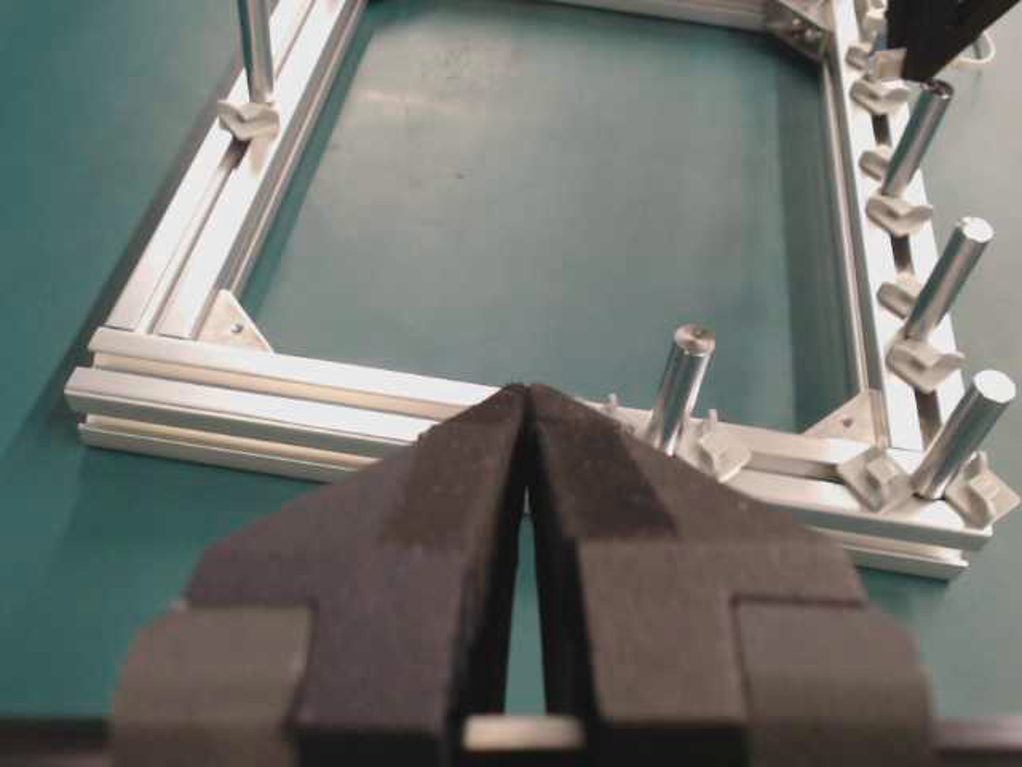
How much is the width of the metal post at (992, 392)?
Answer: Around 12mm
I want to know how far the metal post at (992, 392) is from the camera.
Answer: Around 296mm
